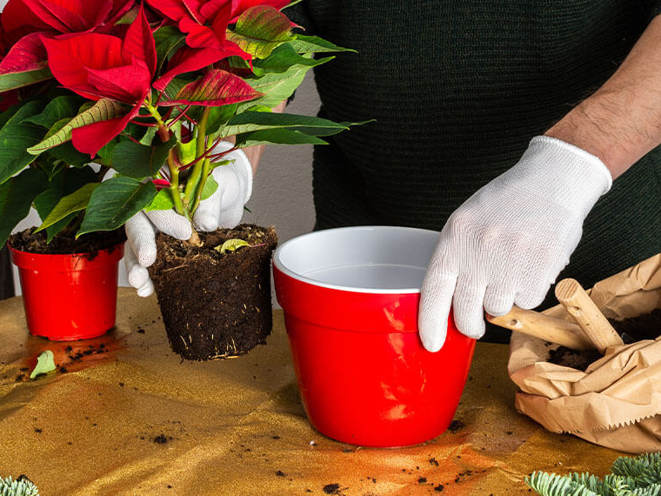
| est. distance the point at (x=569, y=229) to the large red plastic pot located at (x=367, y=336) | 20.6 cm |
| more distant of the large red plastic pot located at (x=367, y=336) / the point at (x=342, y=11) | the point at (x=342, y=11) |
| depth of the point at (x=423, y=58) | 129.0 cm |
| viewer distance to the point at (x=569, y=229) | 95.3 cm |
